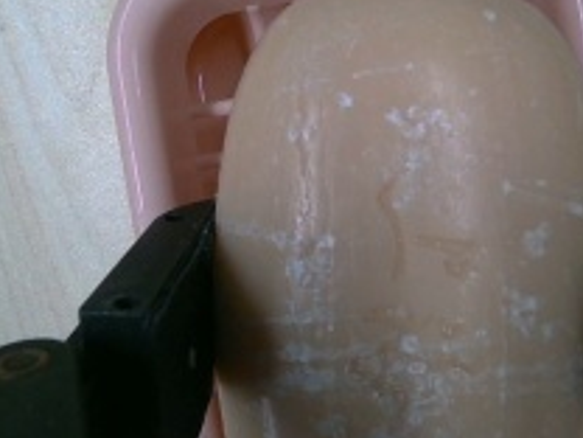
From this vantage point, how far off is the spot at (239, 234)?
I'd estimate 7.8 cm.
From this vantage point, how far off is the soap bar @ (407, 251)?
I'd estimate 7.1 cm.
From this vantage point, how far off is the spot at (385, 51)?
I'd estimate 7.2 cm.
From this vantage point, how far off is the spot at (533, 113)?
I'd estimate 7.2 cm.
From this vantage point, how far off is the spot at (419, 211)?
I'd estimate 7.1 cm.
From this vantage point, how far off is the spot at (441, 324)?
I'd estimate 7.1 cm.
